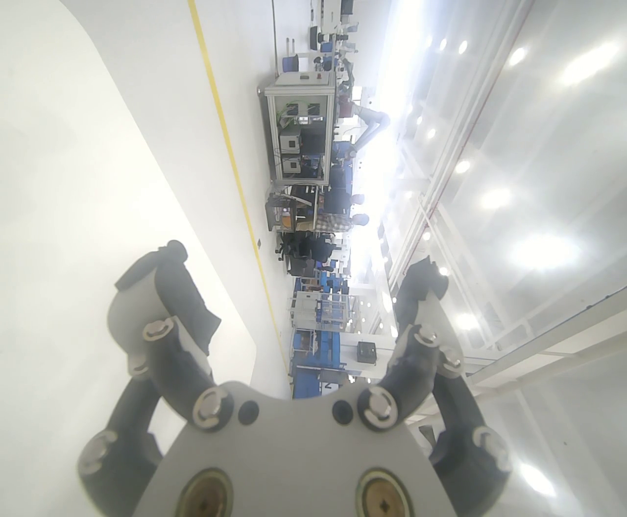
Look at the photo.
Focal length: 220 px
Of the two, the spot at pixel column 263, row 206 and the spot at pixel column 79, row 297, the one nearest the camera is the spot at pixel column 79, row 297.
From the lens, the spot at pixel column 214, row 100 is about 1.68 metres away.
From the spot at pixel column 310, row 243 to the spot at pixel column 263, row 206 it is 1.49 metres.
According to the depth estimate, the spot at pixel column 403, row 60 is 5.01 metres from the camera.
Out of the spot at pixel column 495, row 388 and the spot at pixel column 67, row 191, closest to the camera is the spot at pixel column 67, row 191.
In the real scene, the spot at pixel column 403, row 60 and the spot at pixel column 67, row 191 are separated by 7.02 metres, point to point.
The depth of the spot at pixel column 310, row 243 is 4.32 metres.
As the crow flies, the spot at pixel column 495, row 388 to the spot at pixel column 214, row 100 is 6.62 metres.
